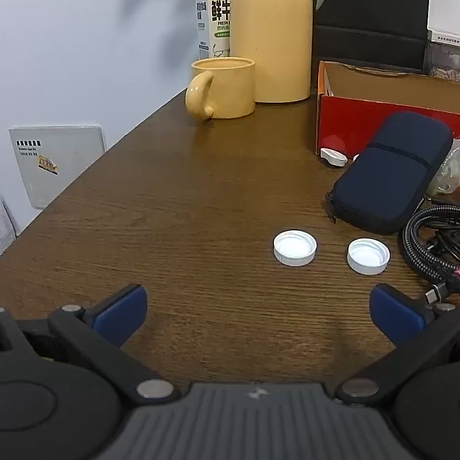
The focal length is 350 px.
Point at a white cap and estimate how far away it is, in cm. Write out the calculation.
Position in the image: (293, 246)
Edges: (274, 248), (316, 248)
Apparent size = 316 - 274 = 42 px
Actual size: about 3.0 cm
Depth = focal length * actual size / apparent size = 350 * 3.0 / 42 = 25.0 cm
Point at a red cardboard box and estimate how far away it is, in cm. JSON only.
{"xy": [447, 104], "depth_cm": 52.7}
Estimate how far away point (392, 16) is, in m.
0.573
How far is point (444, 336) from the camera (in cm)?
7.6
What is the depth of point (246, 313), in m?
0.203
